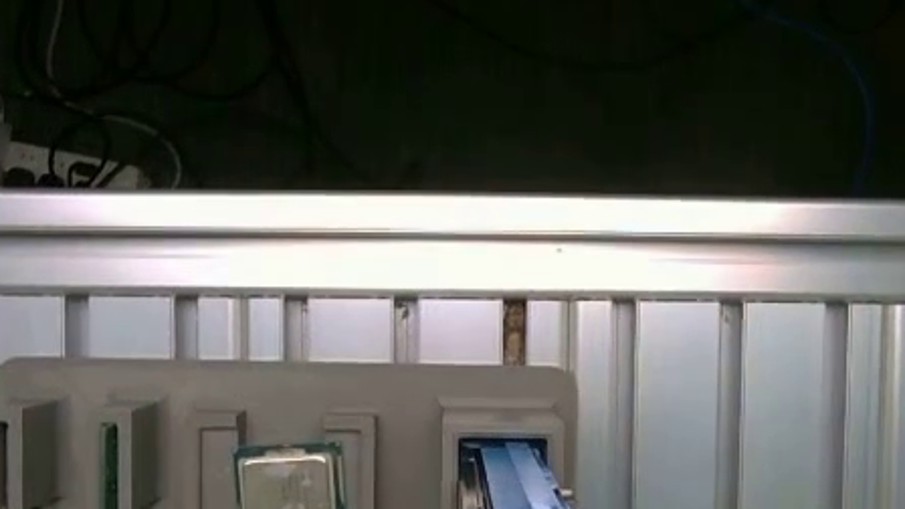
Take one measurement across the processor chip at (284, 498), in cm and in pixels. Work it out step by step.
Real span ≈ 3.5 cm
Edges: (240, 500), (341, 496)
Span in pixels = sqrt((341 - 240)^2 + (500 - 496)^2) = 101 px
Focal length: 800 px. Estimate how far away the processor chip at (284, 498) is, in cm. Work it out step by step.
Distance = focal length * real span / span in pixels = 800 * 3.5 / 101 = 27.7 cm
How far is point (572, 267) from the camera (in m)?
0.292
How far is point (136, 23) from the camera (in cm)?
108.5
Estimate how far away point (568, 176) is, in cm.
110.6
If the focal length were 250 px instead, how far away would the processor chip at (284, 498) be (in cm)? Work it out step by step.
Distance = focal length * real span / span in pixels = 250 * 3.5 / 101 = 8.7 cm
